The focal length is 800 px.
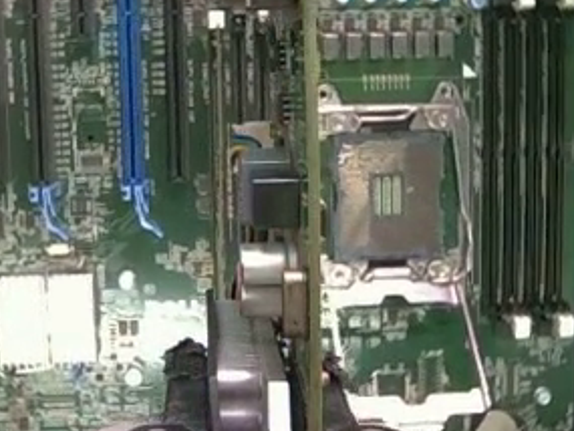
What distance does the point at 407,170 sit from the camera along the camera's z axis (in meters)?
0.37

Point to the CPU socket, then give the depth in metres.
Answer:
[393,194], 0.371 metres

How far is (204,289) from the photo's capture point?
36.8 cm

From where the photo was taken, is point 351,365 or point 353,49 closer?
point 353,49

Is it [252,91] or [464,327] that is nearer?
[252,91]

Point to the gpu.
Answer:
(309,224)

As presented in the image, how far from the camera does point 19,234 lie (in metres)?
0.35

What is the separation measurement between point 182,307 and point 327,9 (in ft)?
0.50

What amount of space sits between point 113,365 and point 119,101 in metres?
0.12

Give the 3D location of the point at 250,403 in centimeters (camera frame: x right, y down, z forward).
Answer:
(-0.6, 2.7, 12.0)

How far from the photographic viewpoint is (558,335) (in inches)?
14.79

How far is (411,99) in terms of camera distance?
1.196 feet

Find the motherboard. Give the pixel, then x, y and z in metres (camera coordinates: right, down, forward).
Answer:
(75, 246), at (-0.097, 0.014, 0.359)

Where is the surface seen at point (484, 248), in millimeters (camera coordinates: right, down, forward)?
(90, 14, 379)

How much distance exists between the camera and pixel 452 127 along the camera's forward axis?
365mm

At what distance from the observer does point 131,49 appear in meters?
0.34

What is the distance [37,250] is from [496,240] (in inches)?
8.33

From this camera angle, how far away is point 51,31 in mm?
340

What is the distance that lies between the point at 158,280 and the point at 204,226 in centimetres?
3.3

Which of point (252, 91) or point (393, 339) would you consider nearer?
point (252, 91)
